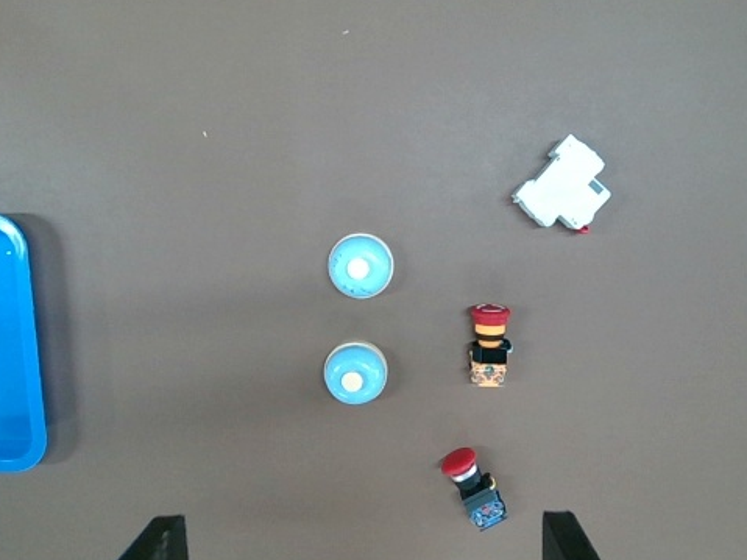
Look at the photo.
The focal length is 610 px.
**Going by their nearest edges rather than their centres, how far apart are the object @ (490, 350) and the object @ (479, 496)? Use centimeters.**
7.1 centimetres

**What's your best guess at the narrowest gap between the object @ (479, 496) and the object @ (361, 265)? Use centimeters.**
18.2 centimetres

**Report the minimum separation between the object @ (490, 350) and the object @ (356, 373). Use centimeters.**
8.2 centimetres

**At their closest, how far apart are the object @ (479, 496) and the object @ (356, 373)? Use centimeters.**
10.1 centimetres

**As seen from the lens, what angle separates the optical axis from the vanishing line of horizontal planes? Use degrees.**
82°

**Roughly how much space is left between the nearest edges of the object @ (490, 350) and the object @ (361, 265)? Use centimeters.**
8.2 centimetres

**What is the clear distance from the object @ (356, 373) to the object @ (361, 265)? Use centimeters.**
4.7 centimetres

